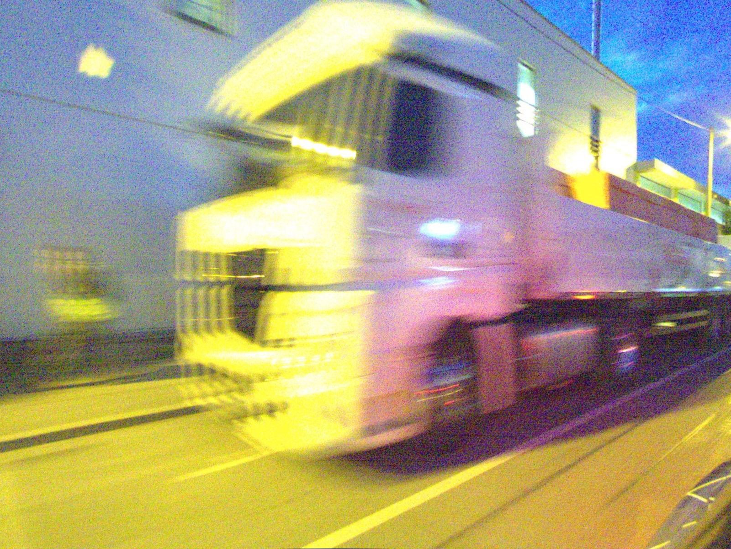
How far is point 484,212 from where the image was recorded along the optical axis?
4143 millimetres

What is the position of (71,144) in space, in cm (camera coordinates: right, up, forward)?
(-500, 213, 740)

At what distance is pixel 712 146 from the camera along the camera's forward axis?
91.5 ft

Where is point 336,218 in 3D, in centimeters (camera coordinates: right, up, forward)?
(-20, 37, 313)

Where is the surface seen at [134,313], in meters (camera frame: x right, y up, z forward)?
(-4.29, -0.69, 8.16)

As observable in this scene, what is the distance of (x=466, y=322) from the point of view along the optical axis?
4.52 metres

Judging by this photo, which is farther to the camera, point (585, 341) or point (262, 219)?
point (585, 341)

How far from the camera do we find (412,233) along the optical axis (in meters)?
3.56

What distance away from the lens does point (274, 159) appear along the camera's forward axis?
349cm

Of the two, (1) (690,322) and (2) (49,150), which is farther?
(1) (690,322)

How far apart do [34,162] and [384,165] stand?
6.73 metres

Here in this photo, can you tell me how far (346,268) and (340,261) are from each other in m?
0.07

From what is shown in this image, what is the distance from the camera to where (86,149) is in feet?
24.8

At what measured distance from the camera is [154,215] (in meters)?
8.34

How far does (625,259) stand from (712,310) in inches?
225

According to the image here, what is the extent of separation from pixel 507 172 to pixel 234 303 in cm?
329

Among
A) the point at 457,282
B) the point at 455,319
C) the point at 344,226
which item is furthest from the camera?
the point at 455,319

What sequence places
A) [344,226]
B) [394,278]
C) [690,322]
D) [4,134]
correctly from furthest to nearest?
[690,322], [4,134], [394,278], [344,226]

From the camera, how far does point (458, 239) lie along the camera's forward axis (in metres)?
3.83

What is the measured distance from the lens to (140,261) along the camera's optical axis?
26.9ft

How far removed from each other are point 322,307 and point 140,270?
21.0 feet

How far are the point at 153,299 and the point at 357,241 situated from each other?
648 centimetres

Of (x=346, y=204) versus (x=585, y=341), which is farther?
(x=585, y=341)
